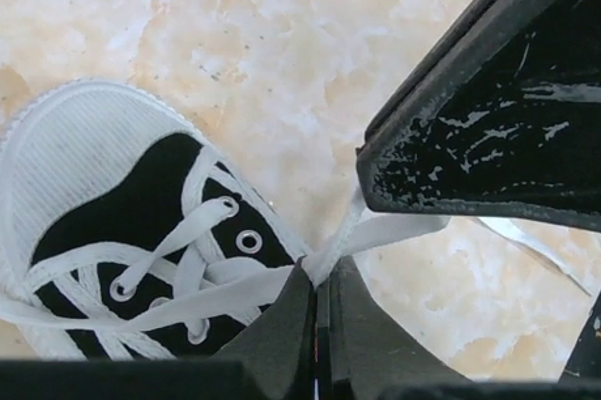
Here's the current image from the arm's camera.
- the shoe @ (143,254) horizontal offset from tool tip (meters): 0.060 to the left
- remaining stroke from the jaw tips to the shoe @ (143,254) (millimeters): 23
